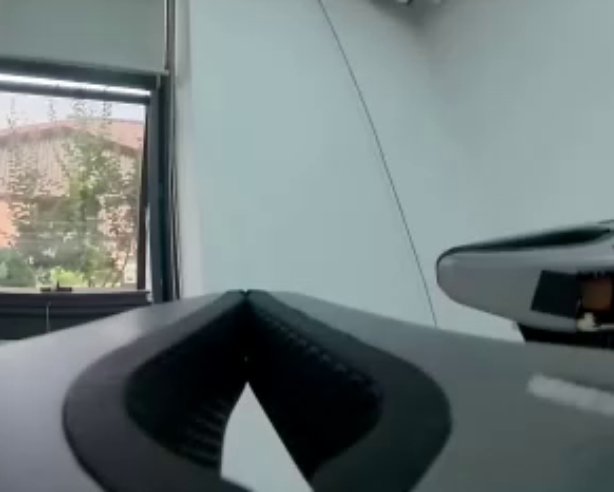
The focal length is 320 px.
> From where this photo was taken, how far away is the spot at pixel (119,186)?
The spot at pixel (119,186) lies at roughly 972 mm from the camera.
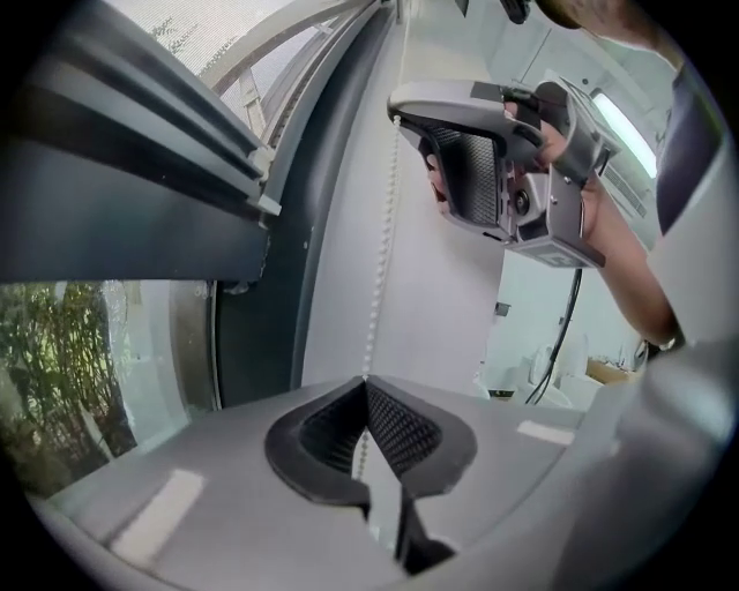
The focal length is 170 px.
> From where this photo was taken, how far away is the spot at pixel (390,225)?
The spot at pixel (390,225) lies at roughly 201 mm from the camera.
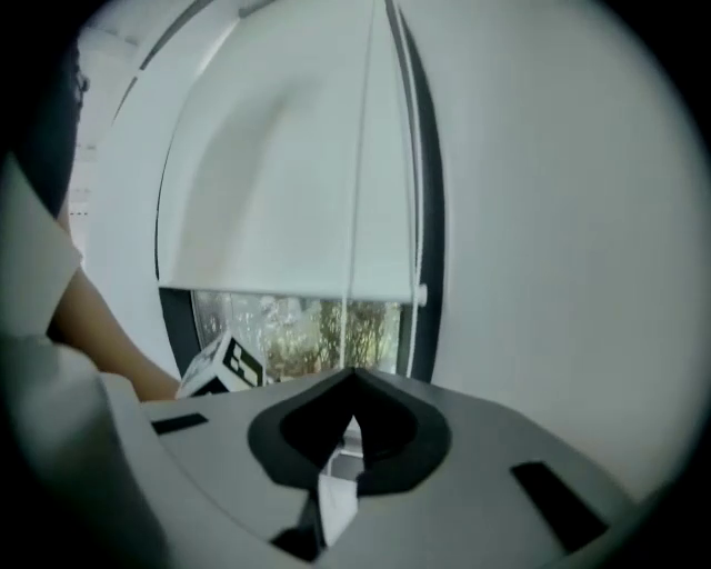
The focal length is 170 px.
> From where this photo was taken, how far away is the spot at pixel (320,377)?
The spot at pixel (320,377) lies at roughly 89 mm from the camera.
